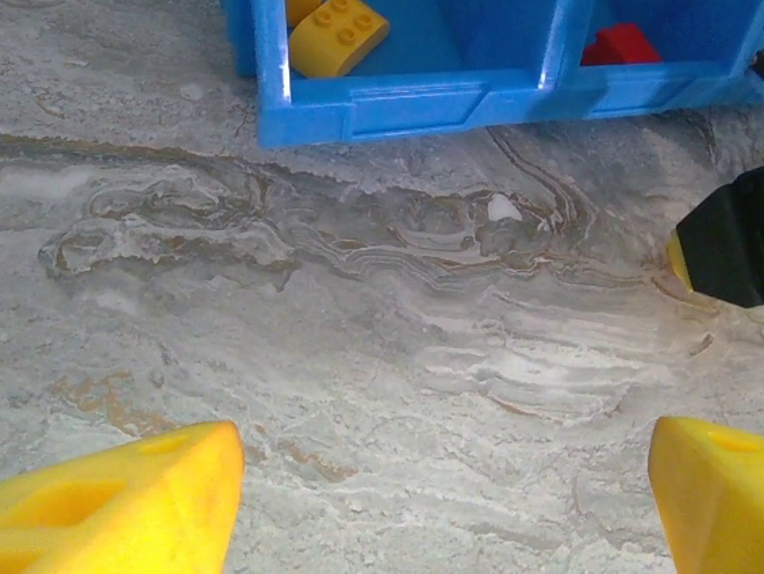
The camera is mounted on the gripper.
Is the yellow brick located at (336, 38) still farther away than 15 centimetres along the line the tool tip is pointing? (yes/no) yes
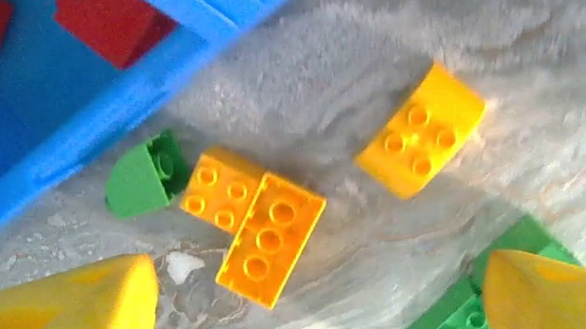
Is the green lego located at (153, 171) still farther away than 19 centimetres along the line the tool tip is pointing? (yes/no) no
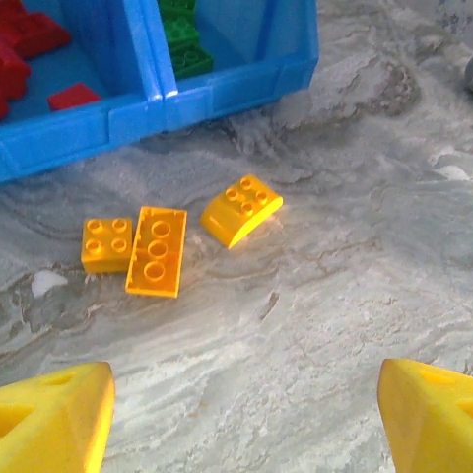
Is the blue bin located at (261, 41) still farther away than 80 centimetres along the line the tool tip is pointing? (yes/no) no
